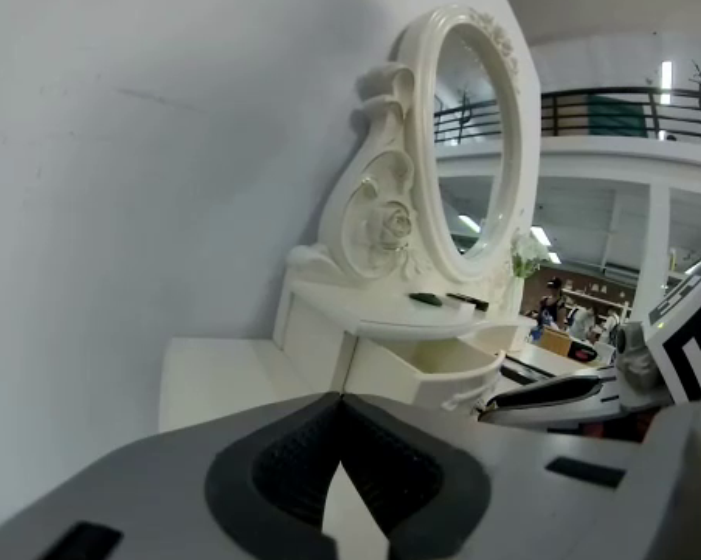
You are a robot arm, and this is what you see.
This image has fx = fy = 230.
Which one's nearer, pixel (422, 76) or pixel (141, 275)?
Pixel (141, 275)
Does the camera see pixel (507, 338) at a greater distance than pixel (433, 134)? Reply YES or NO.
YES
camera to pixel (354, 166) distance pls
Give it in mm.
278 mm
